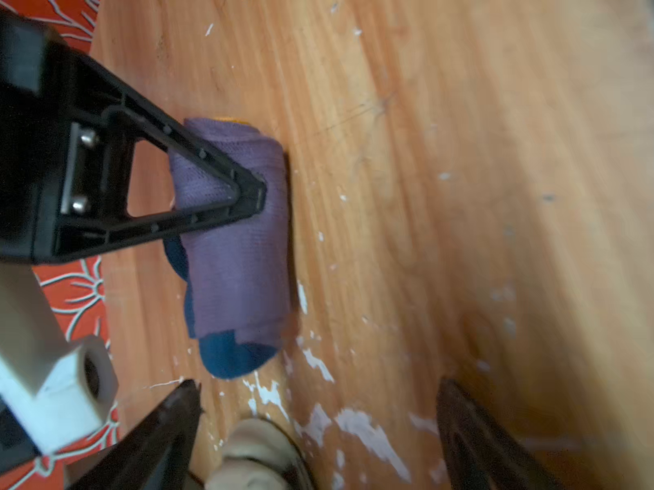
Who is nearer to the camera, the purple sock at x=238, y=246 or the spot at pixel x=621, y=220? spot at pixel x=621, y=220
Who is nearer to the camera, the spot at pixel x=94, y=200 or the spot at pixel x=360, y=394? spot at pixel x=94, y=200
Who is nearer to the camera, the spot at pixel x=329, y=97 or the spot at pixel x=93, y=98? spot at pixel x=93, y=98
Please determine how far apart the spot at pixel x=84, y=383 and the purple sock at x=238, y=246 are. Answer in m. Number only. 0.079
What is the distance between the spot at pixel x=94, y=200 and the spot at pixel x=621, y=220, measured point to point (m)? Number only. 0.159
What is the distance between the camera and the spot at pixel x=84, y=383 (m)? Number only. 0.107
What distance separates the spot at pixel x=402, y=310 from the camera (m)? Number only. 0.111
How distant is the spot at pixel x=402, y=310 from the spot at pixel x=329, y=97 (m)? Number only. 0.095
